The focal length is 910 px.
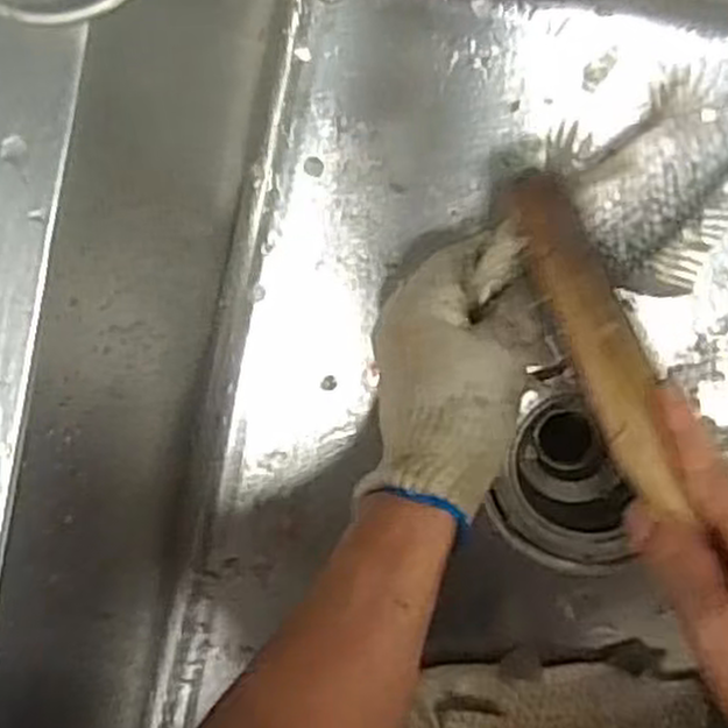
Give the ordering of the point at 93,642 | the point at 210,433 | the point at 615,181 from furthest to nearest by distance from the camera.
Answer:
1. the point at 210,433
2. the point at 615,181
3. the point at 93,642

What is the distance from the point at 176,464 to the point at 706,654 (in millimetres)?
279

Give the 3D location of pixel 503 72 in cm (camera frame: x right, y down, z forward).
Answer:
(7.7, -16.1, 49.7)

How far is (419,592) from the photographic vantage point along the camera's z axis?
395 millimetres

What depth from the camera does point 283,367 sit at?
528 mm

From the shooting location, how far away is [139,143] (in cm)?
31.6

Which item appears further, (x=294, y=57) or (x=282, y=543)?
(x=282, y=543)

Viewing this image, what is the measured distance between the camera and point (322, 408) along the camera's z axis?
1.760 ft

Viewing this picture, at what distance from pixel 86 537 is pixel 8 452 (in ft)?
0.38

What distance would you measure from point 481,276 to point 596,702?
9.73 inches

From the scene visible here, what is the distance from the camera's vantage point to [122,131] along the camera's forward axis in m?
0.29

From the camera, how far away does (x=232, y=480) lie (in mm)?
537

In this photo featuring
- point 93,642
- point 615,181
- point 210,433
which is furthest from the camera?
point 210,433

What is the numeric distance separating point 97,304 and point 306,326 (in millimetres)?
222

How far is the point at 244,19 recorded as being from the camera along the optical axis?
43.3 centimetres

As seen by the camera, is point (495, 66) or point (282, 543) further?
point (282, 543)

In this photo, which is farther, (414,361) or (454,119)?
(454,119)

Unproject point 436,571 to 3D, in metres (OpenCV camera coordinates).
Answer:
(0.030, 0.088, 0.406)

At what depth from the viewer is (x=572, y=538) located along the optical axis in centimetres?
52.9

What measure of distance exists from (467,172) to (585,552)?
0.720 feet

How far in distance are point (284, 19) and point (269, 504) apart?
0.925 ft

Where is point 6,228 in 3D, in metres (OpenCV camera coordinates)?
(-0.100, -0.038, 0.246)

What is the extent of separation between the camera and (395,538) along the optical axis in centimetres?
39.3
